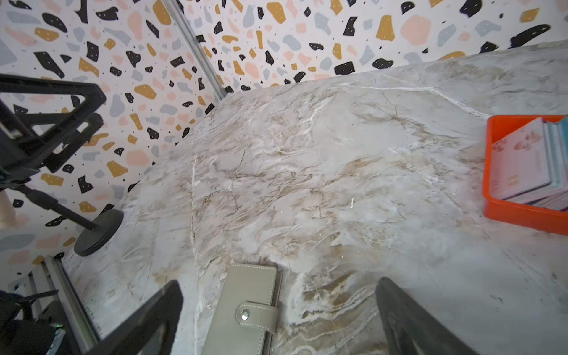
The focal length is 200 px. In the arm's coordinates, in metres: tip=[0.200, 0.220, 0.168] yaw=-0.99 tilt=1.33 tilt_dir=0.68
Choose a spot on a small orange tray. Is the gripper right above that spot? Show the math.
Small orange tray: pixel (498, 211)
Spot straight below the gripper: (338, 352)
Offset right in the picture ≈ 0.186 m
Offset up in the picture ≈ 0.090 m
Picture right, in the arm's axes = (cos(yaw), sin(yaw)) = (cos(-0.99), sin(-0.99)) = (0.549, -0.836)
Picture up, in the arm's axes = (-sin(yaw), cos(yaw)) = (0.836, 0.549)
Move = offset right × picture right + offset up × picture up = 0.186 × (0.549, -0.836) + 0.090 × (0.836, 0.549) = (0.177, -0.106) m
Goal = tip + move = (0.200, 0.220) + (0.177, -0.106) = (0.377, 0.114) m
Length of the move = √(0.177² + (-0.106)²) = 0.206 m
Lined up (within 0.02 m)? 0.206 ≥ 0.02, so no
